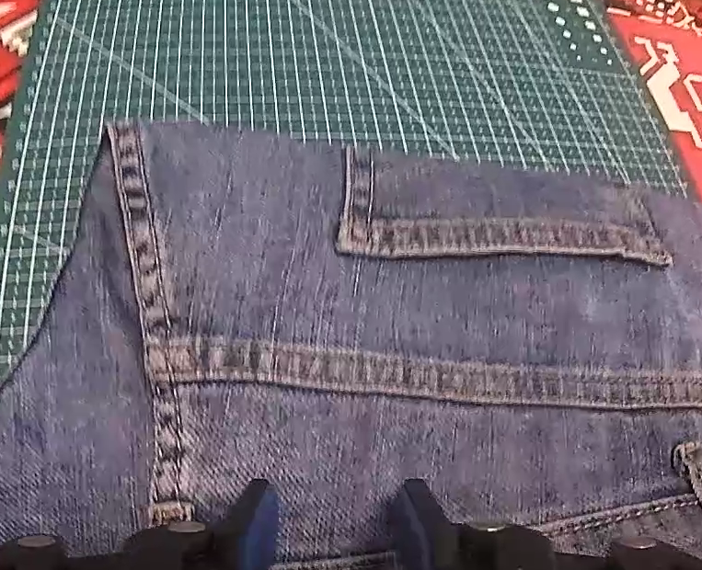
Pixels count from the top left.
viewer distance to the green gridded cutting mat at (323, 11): 0.313 m
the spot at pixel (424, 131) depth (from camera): 0.282 m
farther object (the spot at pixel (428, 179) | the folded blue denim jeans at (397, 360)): the spot at pixel (428, 179)
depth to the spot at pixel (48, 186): 0.240 m
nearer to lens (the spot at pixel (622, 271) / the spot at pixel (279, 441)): the spot at pixel (279, 441)
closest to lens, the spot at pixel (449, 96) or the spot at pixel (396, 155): the spot at pixel (396, 155)
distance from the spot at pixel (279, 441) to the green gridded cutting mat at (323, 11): 0.221 m
